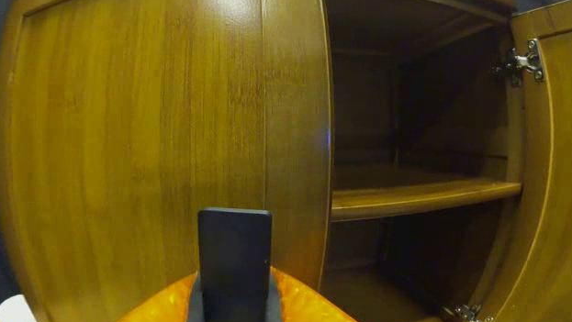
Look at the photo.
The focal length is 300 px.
- Depth estimate for the spot at x=5, y=156, please. I need it in metres. Roughly is fine. Format: JSON
- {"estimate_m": 0.17}
- Depth estimate for the spot at x=364, y=55, please. I need it in metres. Roughly is fine. Format: JSON
- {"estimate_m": 0.55}
- Depth estimate for the spot at x=178, y=119, please. I need it in metres. Roughly is fine. Format: JSON
- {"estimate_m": 0.17}
